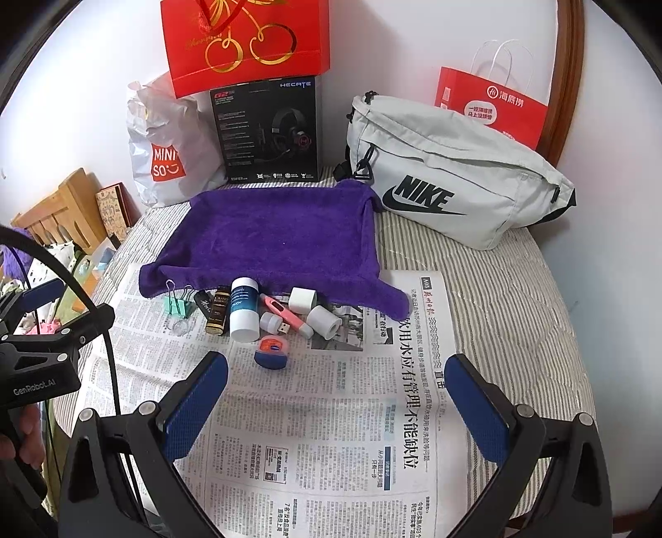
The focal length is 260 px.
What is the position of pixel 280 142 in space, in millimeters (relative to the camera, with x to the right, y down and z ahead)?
(-111, -279, 450)

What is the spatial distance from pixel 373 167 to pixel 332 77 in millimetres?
246

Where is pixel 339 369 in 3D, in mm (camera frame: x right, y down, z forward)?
(4, 99, 276)

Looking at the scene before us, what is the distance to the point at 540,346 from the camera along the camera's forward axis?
28.0 cm

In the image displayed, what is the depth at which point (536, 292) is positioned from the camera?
0.341 meters

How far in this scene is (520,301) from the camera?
330 mm

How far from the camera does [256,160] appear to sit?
1.585 ft

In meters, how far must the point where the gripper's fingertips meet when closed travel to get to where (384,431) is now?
0.161

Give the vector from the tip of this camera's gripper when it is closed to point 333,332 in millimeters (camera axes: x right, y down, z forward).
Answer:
(-5, 23, 168)

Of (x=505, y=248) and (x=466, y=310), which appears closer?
(x=466, y=310)

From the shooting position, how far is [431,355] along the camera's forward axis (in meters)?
0.283

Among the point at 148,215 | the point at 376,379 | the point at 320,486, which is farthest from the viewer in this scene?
the point at 148,215

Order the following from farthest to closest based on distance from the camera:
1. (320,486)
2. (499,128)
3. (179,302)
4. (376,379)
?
(499,128)
(179,302)
(376,379)
(320,486)

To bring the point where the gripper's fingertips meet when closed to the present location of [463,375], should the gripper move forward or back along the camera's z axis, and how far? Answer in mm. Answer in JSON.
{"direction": "back", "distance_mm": 41}

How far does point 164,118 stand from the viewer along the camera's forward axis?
313 millimetres

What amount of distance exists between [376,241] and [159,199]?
1.626 ft

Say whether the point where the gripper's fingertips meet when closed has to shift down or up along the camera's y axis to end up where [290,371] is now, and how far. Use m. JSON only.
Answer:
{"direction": "down", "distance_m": 0.065}

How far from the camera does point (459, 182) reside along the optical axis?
0.336m

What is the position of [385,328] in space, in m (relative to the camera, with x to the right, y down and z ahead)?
(0.061, 0.058, 0.308)

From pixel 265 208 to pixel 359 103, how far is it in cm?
25.7

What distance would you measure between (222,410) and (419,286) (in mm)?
293

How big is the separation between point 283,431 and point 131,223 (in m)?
0.927

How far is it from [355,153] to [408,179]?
109mm

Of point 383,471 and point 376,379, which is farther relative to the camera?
point 376,379

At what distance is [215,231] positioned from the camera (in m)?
0.419

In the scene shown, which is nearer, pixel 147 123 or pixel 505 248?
pixel 147 123

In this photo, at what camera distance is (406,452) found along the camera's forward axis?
21.4 cm
